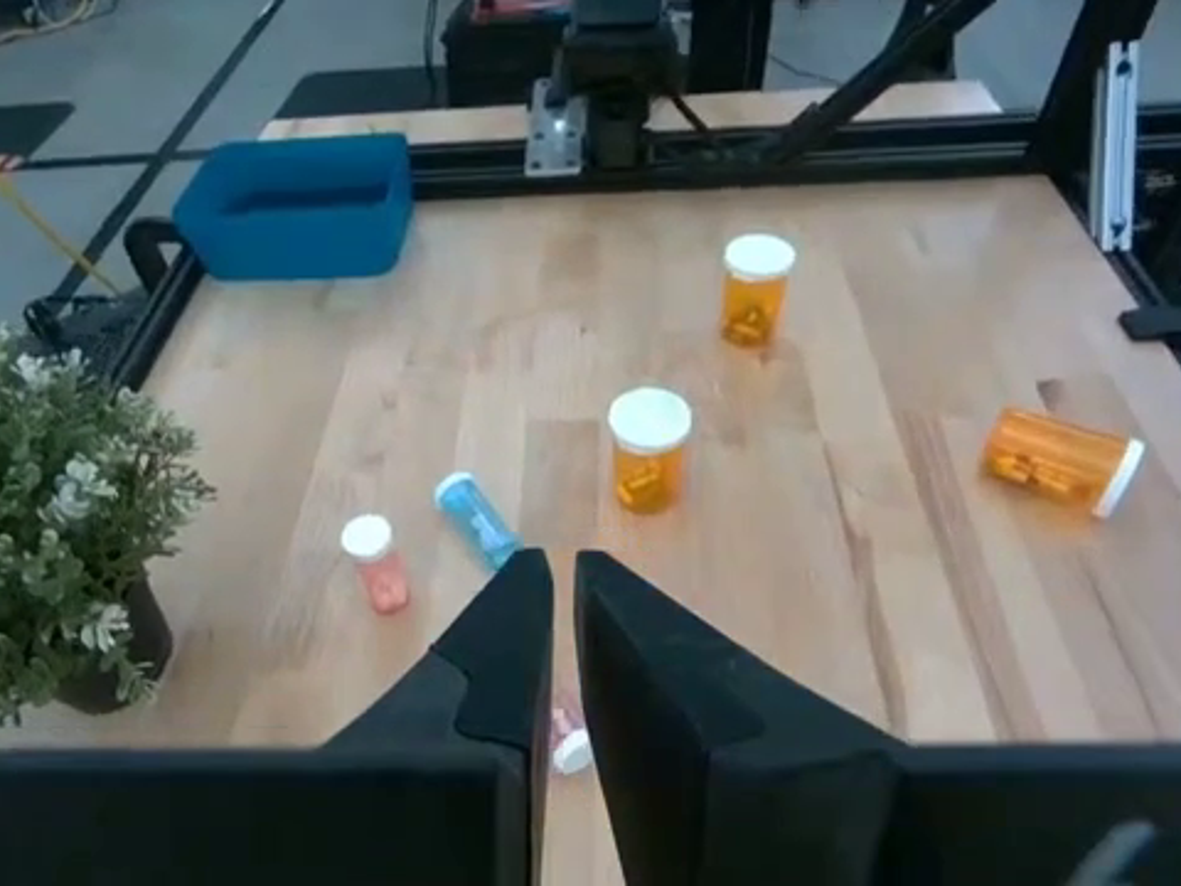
Question: Which way, rightward or leftward in the camera's view, must the light blue bottle @ 488,530 be slid to knock into the orange medicine bottle @ 1056,456?
Answer: rightward

Question: With zero at the image's left edge, would a horizontal ruler reading at the orange medicine bottle @ 1056,456 exceed one at the light blue bottle @ 488,530?
Answer: yes

